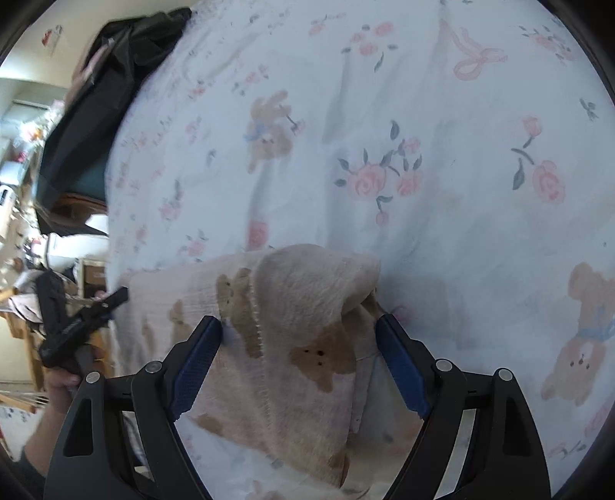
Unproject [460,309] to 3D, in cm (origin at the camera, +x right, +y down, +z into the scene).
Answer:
(7.0, 2.3, 8.2)

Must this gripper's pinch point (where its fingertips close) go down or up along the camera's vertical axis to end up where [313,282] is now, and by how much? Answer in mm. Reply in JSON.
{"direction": "up", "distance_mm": 26}

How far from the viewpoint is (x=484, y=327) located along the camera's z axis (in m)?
0.073

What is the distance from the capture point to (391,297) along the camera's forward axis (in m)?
0.103

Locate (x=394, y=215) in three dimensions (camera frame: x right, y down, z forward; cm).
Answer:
(4.6, -1.9, 10.4)

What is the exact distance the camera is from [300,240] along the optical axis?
136 millimetres

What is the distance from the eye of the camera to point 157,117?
0.325m

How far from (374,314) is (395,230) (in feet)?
0.132

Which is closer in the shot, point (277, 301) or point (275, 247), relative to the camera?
point (277, 301)

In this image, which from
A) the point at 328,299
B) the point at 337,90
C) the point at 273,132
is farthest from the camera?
the point at 273,132

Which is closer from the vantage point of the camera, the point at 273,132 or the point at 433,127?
the point at 433,127

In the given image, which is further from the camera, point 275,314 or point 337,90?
point 337,90

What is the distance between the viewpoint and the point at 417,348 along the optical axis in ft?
0.251

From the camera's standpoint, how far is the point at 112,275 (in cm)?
32.7

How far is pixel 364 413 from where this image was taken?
0.325 ft

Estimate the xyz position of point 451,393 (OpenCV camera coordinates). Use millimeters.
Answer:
(47, 43, 52)

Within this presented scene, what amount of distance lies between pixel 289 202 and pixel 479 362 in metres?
0.134

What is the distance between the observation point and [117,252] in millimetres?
329

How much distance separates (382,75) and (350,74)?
2.4cm

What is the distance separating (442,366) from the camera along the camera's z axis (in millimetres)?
65

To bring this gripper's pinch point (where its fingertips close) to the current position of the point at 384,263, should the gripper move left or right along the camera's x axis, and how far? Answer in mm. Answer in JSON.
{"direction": "right", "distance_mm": 40}

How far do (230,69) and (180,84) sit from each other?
15.9cm

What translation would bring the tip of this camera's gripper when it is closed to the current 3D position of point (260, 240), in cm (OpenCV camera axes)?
(-2.5, -4.6, 2.2)

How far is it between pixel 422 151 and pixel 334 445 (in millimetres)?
149

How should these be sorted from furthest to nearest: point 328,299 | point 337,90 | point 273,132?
point 273,132
point 337,90
point 328,299

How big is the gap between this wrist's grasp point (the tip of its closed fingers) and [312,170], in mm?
87

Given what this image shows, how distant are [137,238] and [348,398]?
13.01 inches
